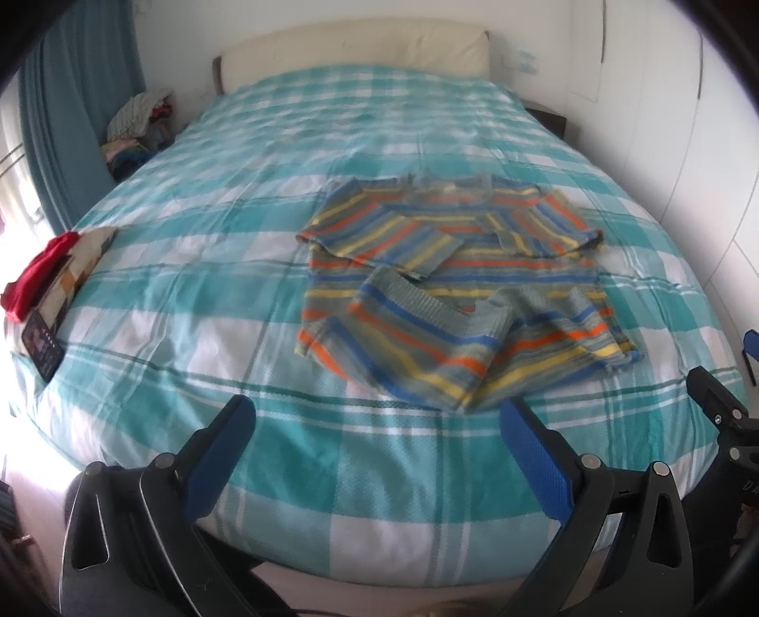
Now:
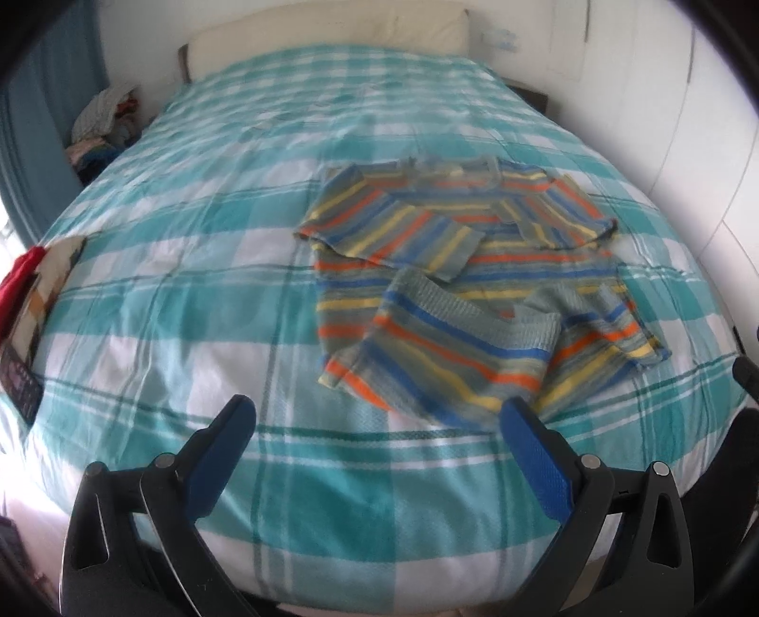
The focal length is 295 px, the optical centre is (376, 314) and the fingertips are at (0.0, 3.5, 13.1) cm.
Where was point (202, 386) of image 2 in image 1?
[203, 351]
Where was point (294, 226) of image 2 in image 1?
[298, 230]
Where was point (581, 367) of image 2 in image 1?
[538, 360]
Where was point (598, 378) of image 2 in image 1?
[555, 372]
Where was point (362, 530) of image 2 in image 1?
[308, 481]
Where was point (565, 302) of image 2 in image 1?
[529, 302]
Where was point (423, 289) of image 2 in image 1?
[394, 284]
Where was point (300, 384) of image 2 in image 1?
[282, 354]
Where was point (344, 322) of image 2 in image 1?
[324, 307]
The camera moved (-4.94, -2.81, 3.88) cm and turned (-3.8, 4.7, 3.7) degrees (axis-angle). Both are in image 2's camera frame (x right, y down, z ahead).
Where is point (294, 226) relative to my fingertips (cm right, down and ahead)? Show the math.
Match in image 1: (298, 230)
Lens distortion: small
With the camera's turn undone = (298, 230) rotated by (3.8, -4.7, -3.7) degrees = (263, 212)
Disparity in x = 263 - 294 = -31 px
Pixels from centre = 263 - 376 = -113 px
Depth = (focal length * move right - pixels from centre * move ahead) / disparity = (295 * (-4.94) - (-113) * 3.88) / (-31) = (-1457.3 - (-438.44)) / (-31) = -1018.86 / (-31) = 32.9 cm
Right of the camera: about -9.7 cm
Down from the camera: about -10.5 cm
From the fingertips = (right, down, depth) - fingertips = (-9.7, -10.5, 32.9) - (0.0, 3.5, 13.1) = (-9.7, -14.0, 19.8) cm
Would the fingertips close on that exact spot? no
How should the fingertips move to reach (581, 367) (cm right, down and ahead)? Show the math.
Match in image 1: (538, 360)
Lens distortion: too large to triangulate
Depth by eye: about 19.8 cm
Right of the camera: about 17.0 cm
Down from the camera: about 4.3 cm
From the fingertips = (right, down, depth) - fingertips = (17.0, 4.3, 19.8) - (0.0, 3.5, 13.1) = (17.0, 0.8, 6.7) cm
Would the fingertips close on that exact spot? no
